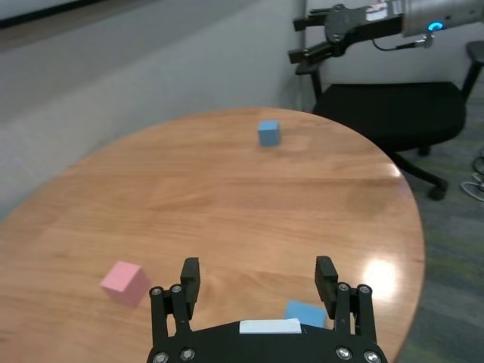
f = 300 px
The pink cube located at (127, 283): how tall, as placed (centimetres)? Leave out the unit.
3.1
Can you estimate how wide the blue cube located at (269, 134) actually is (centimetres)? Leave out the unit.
3.2
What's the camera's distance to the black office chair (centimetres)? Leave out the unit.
107.8
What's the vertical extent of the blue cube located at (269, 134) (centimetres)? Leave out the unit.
3.1
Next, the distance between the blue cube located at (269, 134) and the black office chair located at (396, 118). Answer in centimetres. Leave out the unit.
82.5
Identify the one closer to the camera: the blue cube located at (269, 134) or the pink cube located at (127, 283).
pink cube
